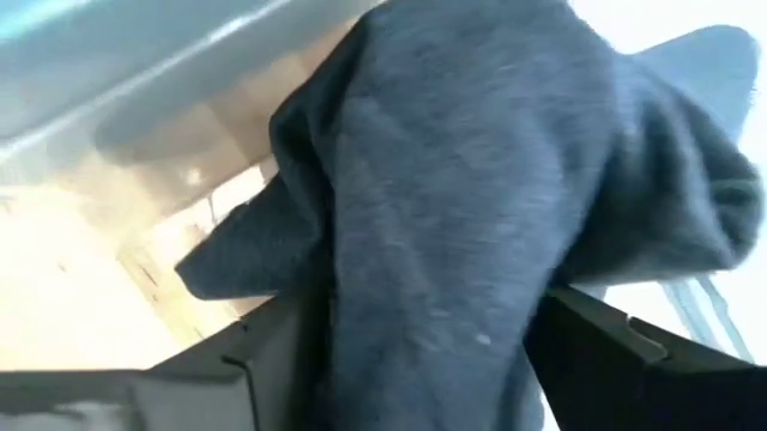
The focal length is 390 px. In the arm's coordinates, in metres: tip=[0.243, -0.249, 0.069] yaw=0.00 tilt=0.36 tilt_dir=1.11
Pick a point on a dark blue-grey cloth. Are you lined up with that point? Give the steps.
Dark blue-grey cloth: at (481, 228)
Where the gripper would land: (426, 283)
Error right in the picture ≈ 0.002 m
Error up in the picture ≈ 0.018 m
Picture right, in the arm's axes = (cos(yaw), sin(yaw)) = (cos(0.00), sin(0.00)) = (1.000, 0.000)
Picture up, in the arm's axes = (-sin(yaw), cos(yaw)) = (0.000, 1.000)
Move = error right × picture right + error up × picture up = 0.002 × (1.000, 0.000) + 0.018 × (0.000, 1.000) = (0.002, 0.018) m
Target = tip + move = (0.243, -0.249) + (0.002, 0.018) = (0.245, -0.231) m
Distance to move = √(0.002² + 0.018²) = 0.018 m
Lined up (within 0.02 m)? 0.018 < 0.02, so yes
